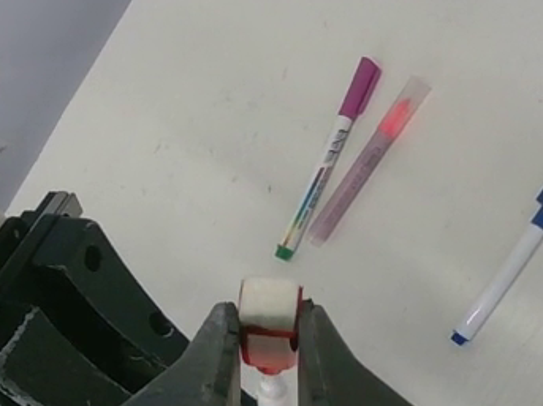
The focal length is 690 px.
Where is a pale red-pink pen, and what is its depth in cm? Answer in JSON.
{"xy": [368, 160], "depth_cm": 41.2}
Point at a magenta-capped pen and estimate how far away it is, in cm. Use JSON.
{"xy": [322, 168], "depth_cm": 43.1}
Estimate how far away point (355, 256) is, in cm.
40.5
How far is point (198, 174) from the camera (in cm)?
51.3
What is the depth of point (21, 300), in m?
0.190
